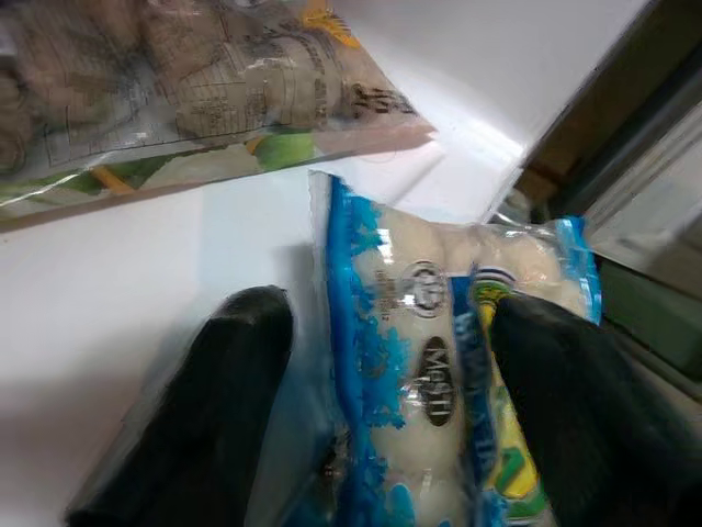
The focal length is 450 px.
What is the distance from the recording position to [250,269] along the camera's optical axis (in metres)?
0.117

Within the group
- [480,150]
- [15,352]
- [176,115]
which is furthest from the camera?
[480,150]

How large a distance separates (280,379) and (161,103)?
0.077 m

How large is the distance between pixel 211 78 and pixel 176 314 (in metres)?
0.067

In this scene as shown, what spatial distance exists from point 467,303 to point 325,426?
0.049 meters

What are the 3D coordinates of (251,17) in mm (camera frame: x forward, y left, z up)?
(146, 36, 81)

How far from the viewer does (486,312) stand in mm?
116

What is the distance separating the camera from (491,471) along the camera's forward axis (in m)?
0.110

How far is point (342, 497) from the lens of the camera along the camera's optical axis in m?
0.090

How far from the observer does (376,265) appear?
106 mm

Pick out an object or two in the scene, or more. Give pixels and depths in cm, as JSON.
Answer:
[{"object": "packet", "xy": [428, 374], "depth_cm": 10.2}]

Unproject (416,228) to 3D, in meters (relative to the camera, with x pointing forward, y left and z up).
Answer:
(0.117, -0.015, 0.009)

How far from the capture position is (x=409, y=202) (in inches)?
6.37

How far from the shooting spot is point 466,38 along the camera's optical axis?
196mm

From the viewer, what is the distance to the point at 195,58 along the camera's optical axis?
0.124 meters

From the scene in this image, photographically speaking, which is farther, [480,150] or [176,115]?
[480,150]

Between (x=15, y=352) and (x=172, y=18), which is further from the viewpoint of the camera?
(x=172, y=18)

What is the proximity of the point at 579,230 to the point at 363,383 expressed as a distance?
0.114 metres
